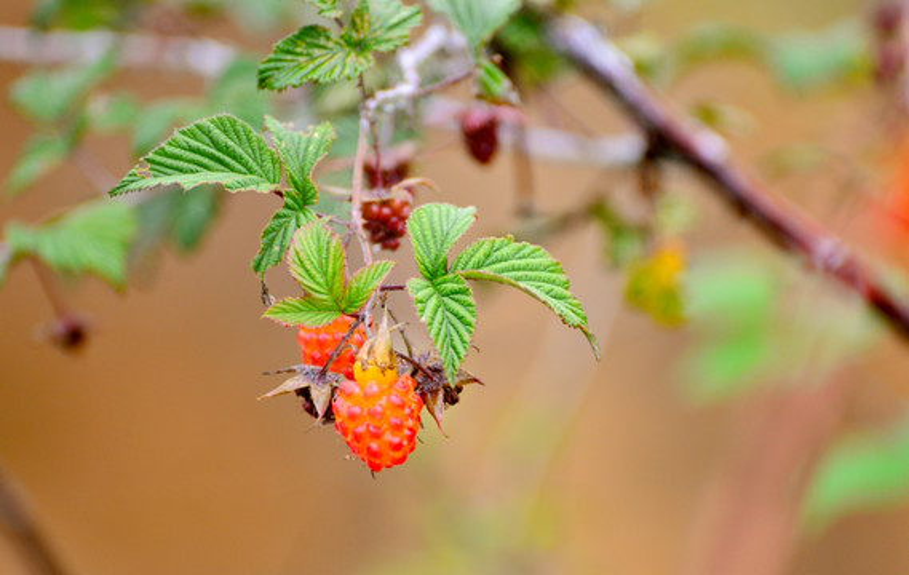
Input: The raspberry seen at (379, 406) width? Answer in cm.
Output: 1.4
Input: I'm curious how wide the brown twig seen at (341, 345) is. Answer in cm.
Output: 0.1
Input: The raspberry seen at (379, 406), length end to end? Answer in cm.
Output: 2.4
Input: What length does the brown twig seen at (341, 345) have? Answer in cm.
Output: 1.2
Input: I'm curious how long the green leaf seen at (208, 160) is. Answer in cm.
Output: 2.9
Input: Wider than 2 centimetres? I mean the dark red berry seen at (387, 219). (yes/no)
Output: No.
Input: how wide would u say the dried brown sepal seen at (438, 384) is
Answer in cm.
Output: 0.8
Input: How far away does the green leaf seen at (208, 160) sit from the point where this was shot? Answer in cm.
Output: 20.9
